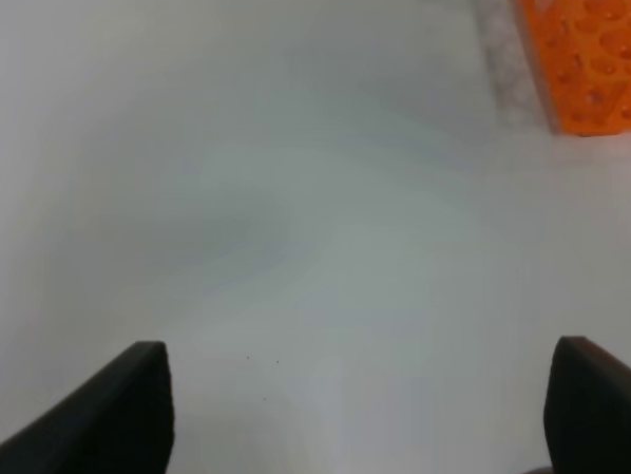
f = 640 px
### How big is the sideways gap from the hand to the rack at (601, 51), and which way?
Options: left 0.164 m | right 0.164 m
right 0.164 m

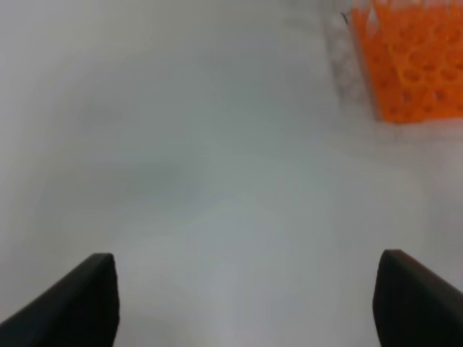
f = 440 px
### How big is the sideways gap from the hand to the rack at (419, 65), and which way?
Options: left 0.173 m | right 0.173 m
right 0.173 m

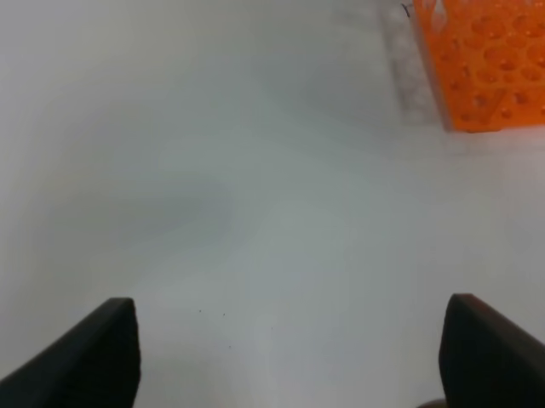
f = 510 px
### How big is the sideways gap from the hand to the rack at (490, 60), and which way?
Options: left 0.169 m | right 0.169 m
right 0.169 m

